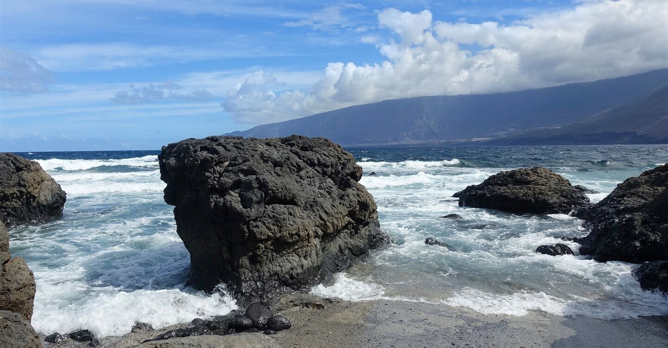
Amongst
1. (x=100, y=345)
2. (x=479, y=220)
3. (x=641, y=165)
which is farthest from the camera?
(x=641, y=165)

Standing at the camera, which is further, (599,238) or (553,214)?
(553,214)

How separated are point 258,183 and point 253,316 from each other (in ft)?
8.92

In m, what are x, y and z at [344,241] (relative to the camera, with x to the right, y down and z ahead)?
(0.25, 1.57, 10.26)

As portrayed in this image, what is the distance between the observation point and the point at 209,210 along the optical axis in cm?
843

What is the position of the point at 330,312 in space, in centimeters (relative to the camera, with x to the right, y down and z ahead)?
(-6, 228, 730)

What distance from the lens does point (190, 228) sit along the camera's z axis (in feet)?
29.6

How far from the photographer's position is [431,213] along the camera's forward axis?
16.5m

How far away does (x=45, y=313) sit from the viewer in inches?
286

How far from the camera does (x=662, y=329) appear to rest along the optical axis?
21.4ft

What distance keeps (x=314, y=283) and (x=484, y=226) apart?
7.39 metres

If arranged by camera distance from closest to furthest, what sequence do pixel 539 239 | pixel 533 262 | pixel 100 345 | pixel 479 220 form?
pixel 100 345 → pixel 533 262 → pixel 539 239 → pixel 479 220

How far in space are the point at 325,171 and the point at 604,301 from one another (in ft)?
20.6

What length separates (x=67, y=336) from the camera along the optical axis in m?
6.61

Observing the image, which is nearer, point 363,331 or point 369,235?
point 363,331

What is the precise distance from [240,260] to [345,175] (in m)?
4.17

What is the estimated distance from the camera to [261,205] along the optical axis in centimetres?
849

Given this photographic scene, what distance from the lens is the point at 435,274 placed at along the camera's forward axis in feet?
30.0

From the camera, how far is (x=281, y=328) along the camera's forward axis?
6.66 m

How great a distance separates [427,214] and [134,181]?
72.5 ft

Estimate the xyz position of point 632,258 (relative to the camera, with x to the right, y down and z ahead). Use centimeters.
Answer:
(639, 180, 951)

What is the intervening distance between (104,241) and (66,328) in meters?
6.17

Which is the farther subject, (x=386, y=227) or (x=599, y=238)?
(x=386, y=227)
